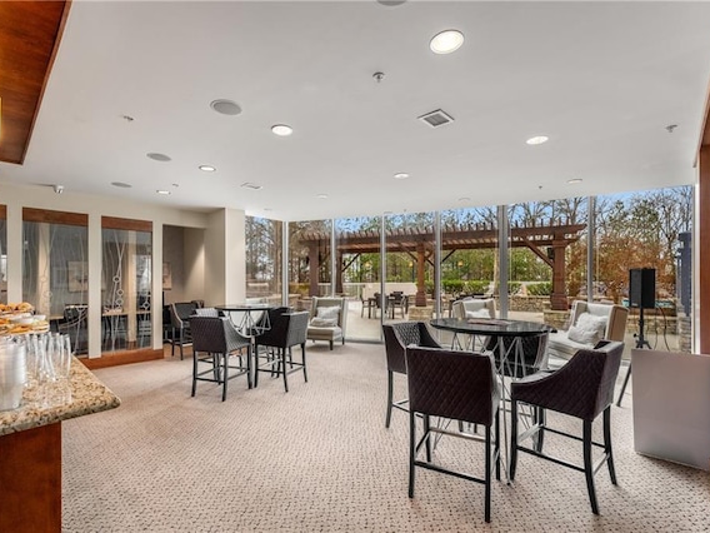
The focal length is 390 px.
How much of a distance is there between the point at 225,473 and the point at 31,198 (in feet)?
15.5

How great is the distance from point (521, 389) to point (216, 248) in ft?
18.6

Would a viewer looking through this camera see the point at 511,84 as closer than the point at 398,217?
Yes

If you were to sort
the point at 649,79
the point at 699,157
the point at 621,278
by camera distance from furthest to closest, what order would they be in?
the point at 621,278, the point at 699,157, the point at 649,79

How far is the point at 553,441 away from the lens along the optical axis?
10.4 ft

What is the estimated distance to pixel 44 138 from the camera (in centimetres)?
317

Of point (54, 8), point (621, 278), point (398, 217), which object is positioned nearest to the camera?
point (54, 8)

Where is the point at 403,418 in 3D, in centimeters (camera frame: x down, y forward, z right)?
(142, 363, 44)

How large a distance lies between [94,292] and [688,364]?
6733 millimetres

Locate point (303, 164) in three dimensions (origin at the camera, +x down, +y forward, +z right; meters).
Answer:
(-1.07, 4.06, -0.55)

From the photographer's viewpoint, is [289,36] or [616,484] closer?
[289,36]

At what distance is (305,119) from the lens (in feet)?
9.49

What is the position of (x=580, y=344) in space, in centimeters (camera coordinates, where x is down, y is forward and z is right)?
(98, 497, 284)

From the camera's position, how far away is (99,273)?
5.59 m

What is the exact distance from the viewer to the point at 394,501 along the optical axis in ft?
7.60

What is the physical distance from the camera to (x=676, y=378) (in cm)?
282

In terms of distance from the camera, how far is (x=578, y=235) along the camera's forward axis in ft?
20.7

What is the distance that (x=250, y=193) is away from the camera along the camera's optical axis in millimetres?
5418

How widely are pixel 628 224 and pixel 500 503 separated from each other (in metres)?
5.25

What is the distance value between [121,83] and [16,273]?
4.01 metres

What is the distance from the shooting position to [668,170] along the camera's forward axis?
4384 millimetres

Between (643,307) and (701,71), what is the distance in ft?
10.2

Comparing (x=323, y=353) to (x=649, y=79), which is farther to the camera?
(x=323, y=353)
